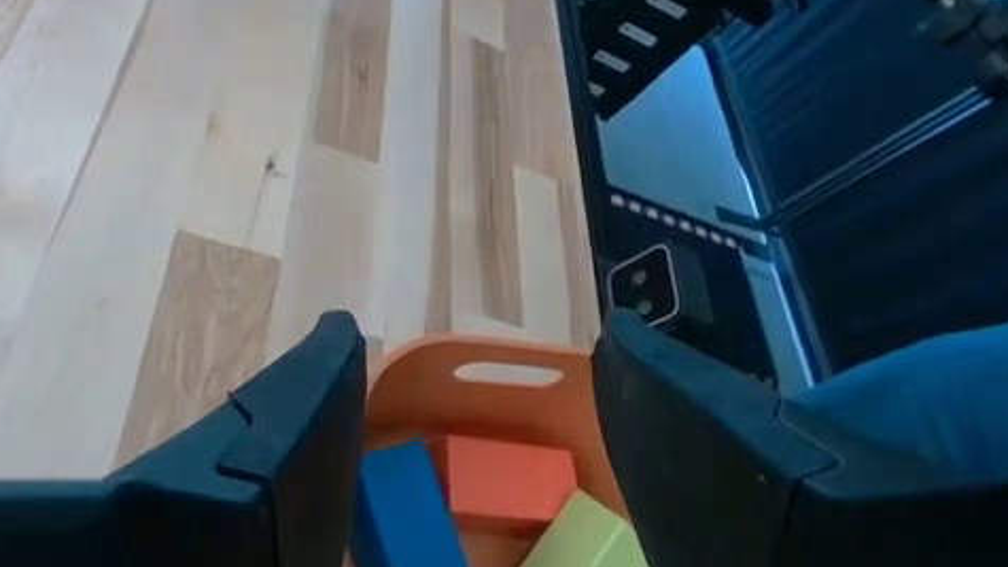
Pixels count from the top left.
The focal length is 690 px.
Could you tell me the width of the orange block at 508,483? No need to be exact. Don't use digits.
three centimetres
